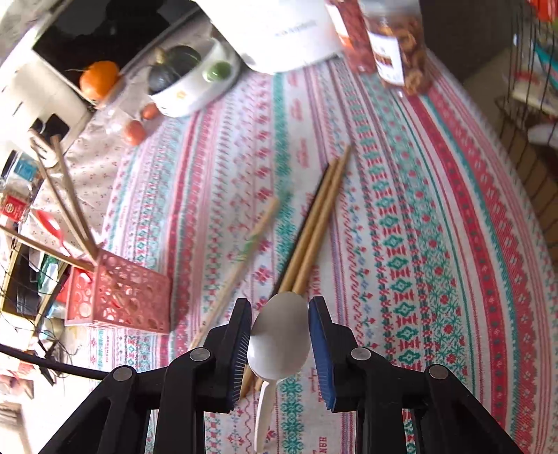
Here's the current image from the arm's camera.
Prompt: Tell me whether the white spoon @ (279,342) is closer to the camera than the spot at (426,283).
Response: yes

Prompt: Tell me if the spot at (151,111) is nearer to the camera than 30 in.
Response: yes

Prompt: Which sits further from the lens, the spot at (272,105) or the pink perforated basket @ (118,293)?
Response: the spot at (272,105)

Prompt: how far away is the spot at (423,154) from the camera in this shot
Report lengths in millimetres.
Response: approx. 203 mm

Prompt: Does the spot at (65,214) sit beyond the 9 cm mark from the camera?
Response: yes

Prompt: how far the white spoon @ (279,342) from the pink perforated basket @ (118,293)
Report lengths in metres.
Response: approx. 0.178 m

